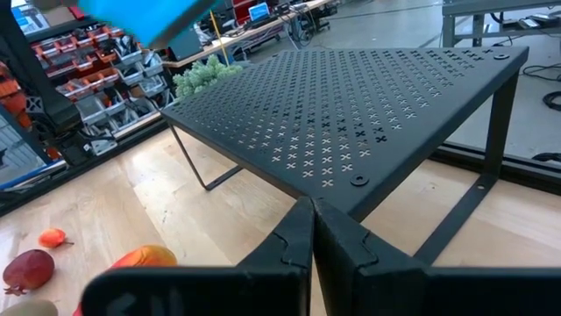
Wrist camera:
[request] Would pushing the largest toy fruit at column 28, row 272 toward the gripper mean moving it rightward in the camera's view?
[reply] yes
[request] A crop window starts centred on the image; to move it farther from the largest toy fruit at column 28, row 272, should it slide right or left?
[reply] right
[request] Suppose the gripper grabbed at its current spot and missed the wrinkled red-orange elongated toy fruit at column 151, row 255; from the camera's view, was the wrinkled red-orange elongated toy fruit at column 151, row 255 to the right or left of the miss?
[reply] left
